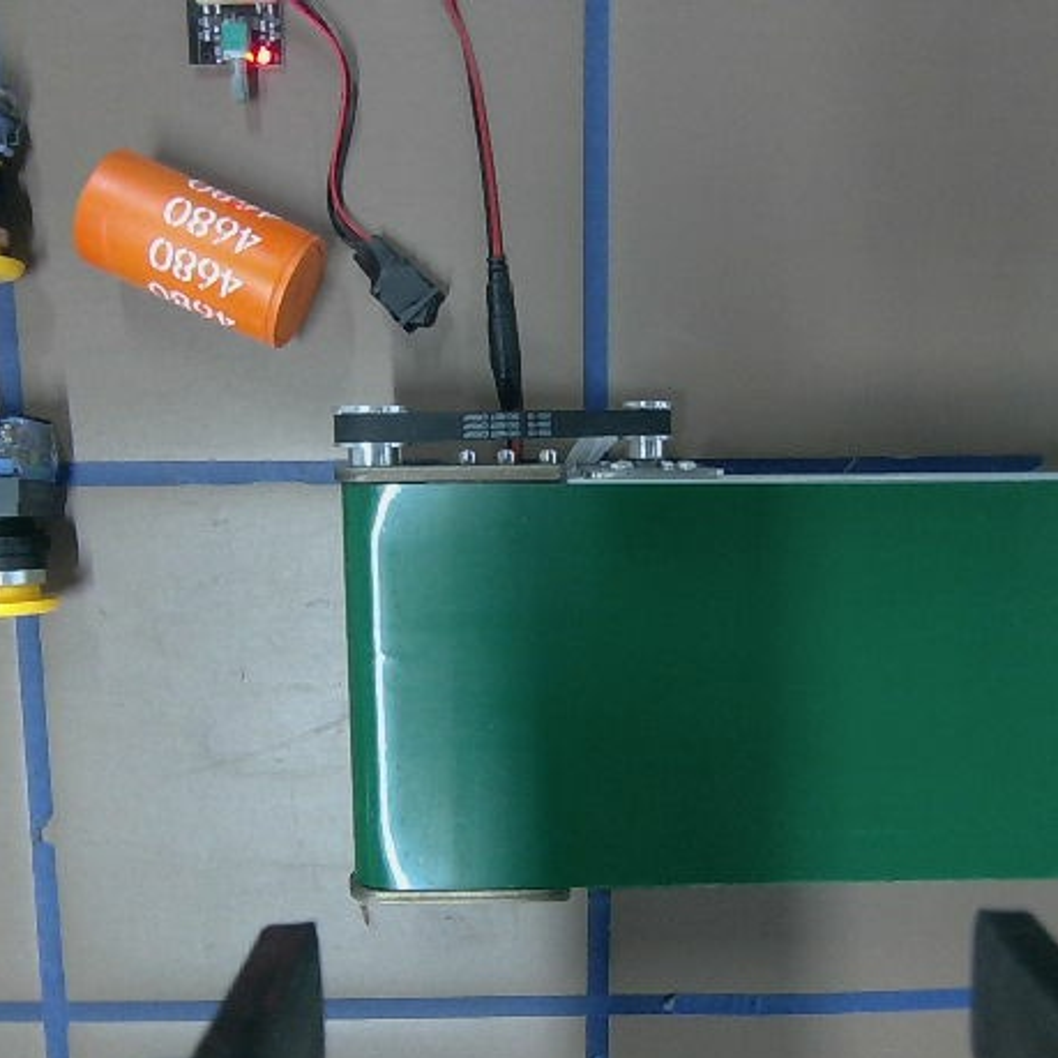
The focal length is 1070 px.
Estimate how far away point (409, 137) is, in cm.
42.2
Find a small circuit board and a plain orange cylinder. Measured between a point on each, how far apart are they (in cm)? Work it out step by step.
Small circuit board: pixel (233, 40), depth ≈ 40.8 cm
Plain orange cylinder: pixel (150, 224), depth ≈ 38.4 cm
Offset across the image ≈ 8.1 cm
Depth offset = 40.8 − 38.4 = 2.4 cm
Straight-line distance = √(offset across the image² + depth offset²) = √(8.1² + 2.4²) = 8.4 cm
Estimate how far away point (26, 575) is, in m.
0.41
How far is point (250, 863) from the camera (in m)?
0.46
